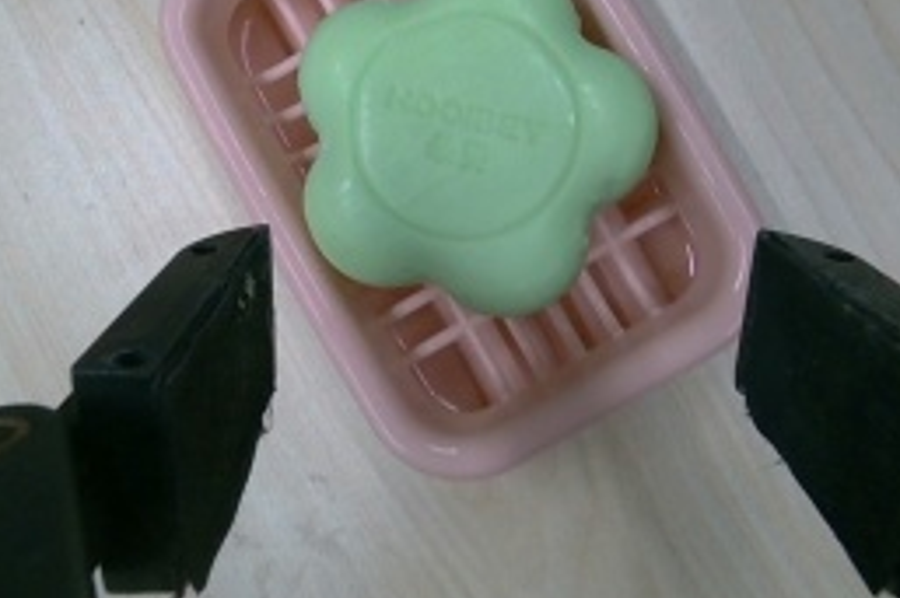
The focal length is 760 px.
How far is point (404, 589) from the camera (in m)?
0.177
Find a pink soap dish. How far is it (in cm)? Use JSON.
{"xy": [478, 386], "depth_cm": 15.6}
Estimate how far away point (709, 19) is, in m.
0.175
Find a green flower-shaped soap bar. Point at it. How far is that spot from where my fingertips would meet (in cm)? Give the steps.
Where the fingertips would meet: pixel (493, 264), depth ≈ 11.2 cm
Green flower-shaped soap bar: pixel (481, 120), depth ≈ 12.6 cm
Forward = object depth − fingertip depth = 12.6 − 11.2 = 1.4 cm
Right of the fingertips ≈ -0.1 cm
Down from the fingertips ≈ -2.3 cm
Straight-line distance = √(forward² + right² + down²) = √(1.4² + (-0.1)² + (-2.3)²) = 2.7 cm
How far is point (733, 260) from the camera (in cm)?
14.3
